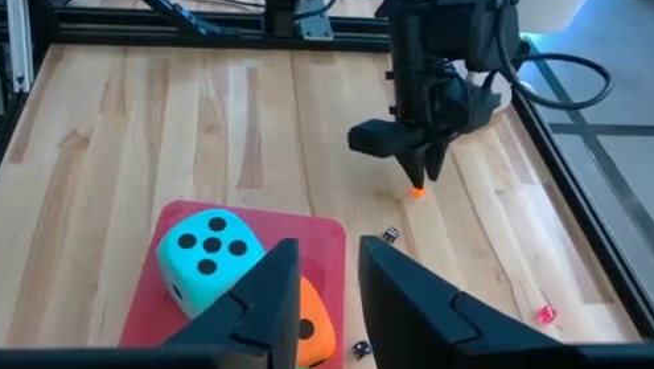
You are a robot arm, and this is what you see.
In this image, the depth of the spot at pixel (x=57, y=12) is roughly 64.3 cm.
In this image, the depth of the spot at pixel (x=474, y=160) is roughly 62.0 cm.
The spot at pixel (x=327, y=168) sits 56.8 cm from the camera.
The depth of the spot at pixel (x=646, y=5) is 295.6 cm.
